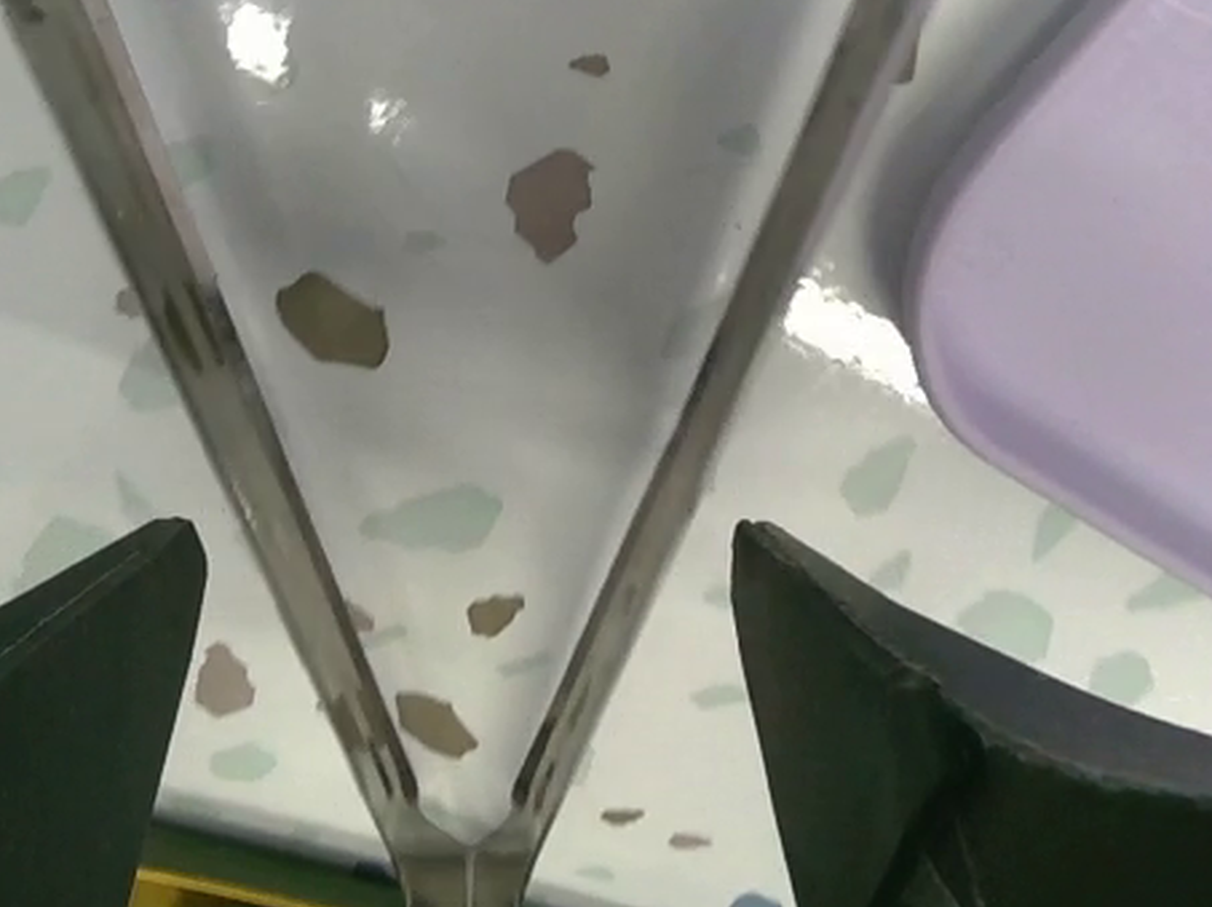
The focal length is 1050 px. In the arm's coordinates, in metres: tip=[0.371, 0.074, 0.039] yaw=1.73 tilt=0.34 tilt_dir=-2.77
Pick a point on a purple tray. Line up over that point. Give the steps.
Purple tray: at (1135, 284)
Where the gripper would land: (480, 436)
Gap right in the image ~ 0.095 m
Gap up in the image ~ 0.032 m
Image right, in the arm's axes = (cos(yaw), sin(yaw)) = (cos(1.73), sin(1.73)) = (-0.159, 0.987)
Image up, in the arm's axes = (-sin(yaw), cos(yaw)) = (-0.987, -0.159)
Move = gap right * image right + gap up * image up = 0.095 * (-0.159, 0.987) + 0.032 * (-0.987, -0.159) = (-0.047, 0.089) m
Goal = tip + move = (0.371, 0.074) + (-0.047, 0.089) = (0.324, 0.163) m
Length of the move = sqrt((-0.047)**2 + 0.089**2) = 0.101 m
Lined up to begin with (within 0.02 m)? 0.101 >= 0.02, so no
